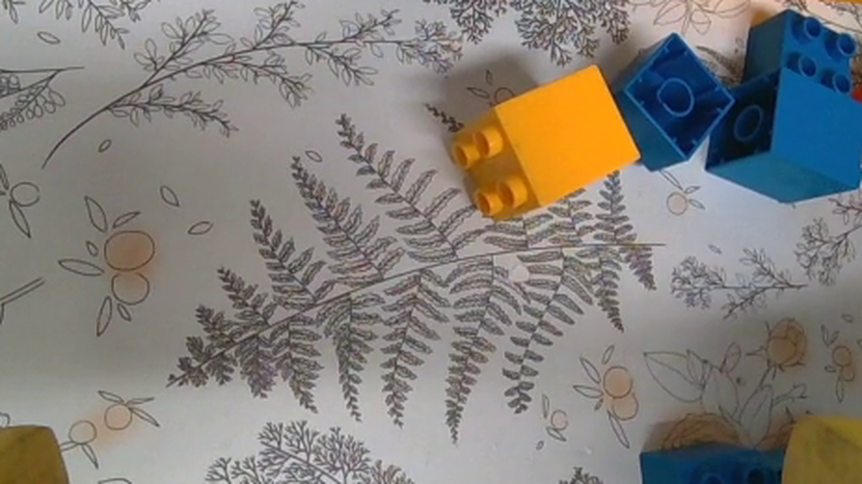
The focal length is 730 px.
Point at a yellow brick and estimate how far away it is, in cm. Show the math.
Pixel: (544, 138)
Endpoints: (466, 182), (617, 109)
Size in pixels = sqrt((617 - 466)^2 + (182 - 109)^2) = 168 px
Actual size: about 5.1 cm
Distance = focal length * actual size / size in pixels = 730 * 5.1 / 168 = 22.2 cm
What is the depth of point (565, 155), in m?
0.208
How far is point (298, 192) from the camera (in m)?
0.214
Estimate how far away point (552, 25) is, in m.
0.253
